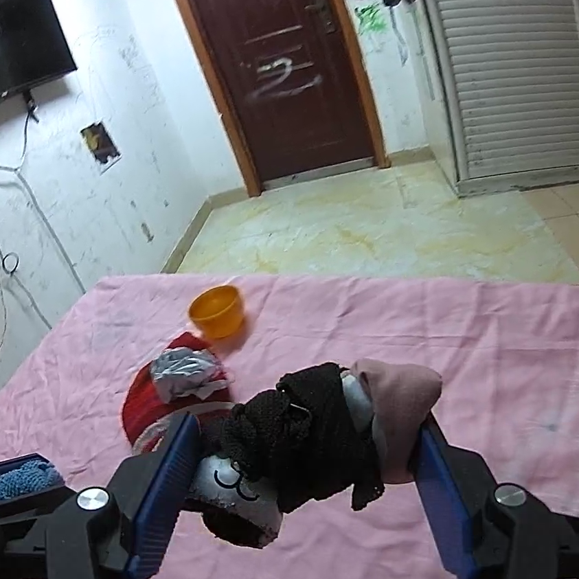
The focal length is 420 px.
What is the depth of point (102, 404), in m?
0.278
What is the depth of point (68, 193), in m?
1.400
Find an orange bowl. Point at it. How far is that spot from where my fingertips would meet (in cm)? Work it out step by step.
Where the fingertips would meet: pixel (303, 428), depth ≈ 12.9 cm
Orange bowl: pixel (218, 309), depth ≈ 30.7 cm
Ahead = object depth - fingertip depth = 30.7 - 12.9 = 17.8 cm
Right of the fingertips ≈ -6.0 cm
Down from the fingertips ≈ -3.9 cm
Total distance = √(ahead² + right² + down²) = √(17.8² + (-6.0)² + (-3.9)²) = 19.2 cm
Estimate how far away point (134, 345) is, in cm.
32.4
